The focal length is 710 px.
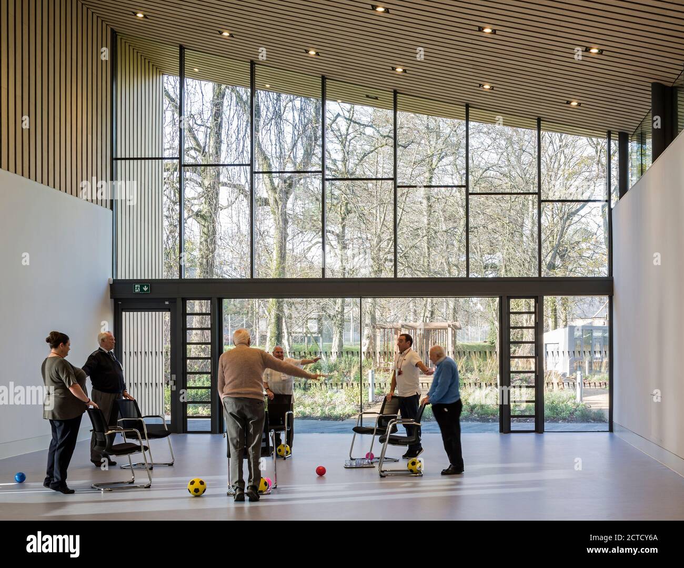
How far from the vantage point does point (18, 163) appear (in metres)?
9.45

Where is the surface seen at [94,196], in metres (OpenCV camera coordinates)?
(-4.03, -1.43, 11.57)

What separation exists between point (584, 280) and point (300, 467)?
5.90m

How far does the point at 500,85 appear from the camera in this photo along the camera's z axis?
35.1 ft

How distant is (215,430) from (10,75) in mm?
6024

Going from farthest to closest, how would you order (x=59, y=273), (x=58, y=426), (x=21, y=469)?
(x=59, y=273) > (x=21, y=469) > (x=58, y=426)

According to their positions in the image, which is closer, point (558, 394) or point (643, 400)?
point (643, 400)

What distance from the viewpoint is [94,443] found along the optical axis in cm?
762

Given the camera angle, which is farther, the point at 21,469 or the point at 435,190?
the point at 435,190

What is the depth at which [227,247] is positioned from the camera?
11812 millimetres

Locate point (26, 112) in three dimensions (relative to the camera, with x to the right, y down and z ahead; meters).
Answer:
(-4.31, -2.35, 9.71)

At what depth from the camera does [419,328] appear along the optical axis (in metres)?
11.6

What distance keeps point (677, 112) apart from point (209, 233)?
7.18m

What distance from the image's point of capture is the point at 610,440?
34.8 ft

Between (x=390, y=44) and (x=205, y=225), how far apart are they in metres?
4.23

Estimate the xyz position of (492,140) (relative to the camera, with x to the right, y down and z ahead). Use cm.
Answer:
(251, -240, 1186)

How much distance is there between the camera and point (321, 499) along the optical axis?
21.4 ft

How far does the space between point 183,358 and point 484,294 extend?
5055mm

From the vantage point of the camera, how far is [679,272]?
785cm

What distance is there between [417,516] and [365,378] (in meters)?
5.71

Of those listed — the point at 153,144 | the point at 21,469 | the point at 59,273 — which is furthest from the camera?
the point at 153,144

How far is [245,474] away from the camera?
755 cm
